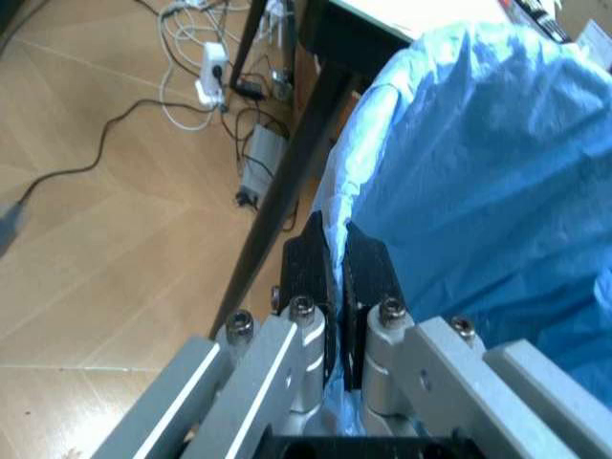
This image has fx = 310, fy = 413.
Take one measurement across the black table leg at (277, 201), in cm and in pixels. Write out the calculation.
True size ~ 4.2 cm
Opposite edges: (266, 196), (290, 208)
Apparent size = sqrt((290 - 266)**2 + (208 - 196)**2) = 27 px
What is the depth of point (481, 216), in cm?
21.8
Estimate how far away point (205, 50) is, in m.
1.127
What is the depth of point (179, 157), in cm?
105.8
